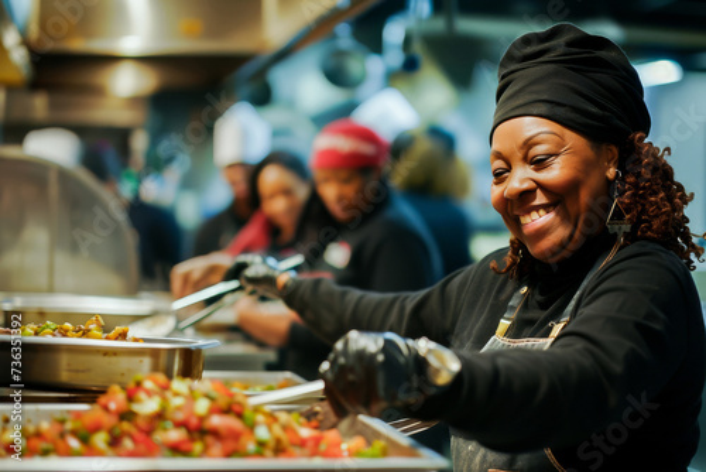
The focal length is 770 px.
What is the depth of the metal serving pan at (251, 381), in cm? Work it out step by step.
Edge pixels: (203, 378), (304, 379)
True size: about 21.7 cm
Size in pixels = sqrt((304 - 203)^2 + (379 - 378)^2) = 101 px
Distance = focal length * true size / size in pixels = 770 * 21.7 / 101 = 165.4 cm
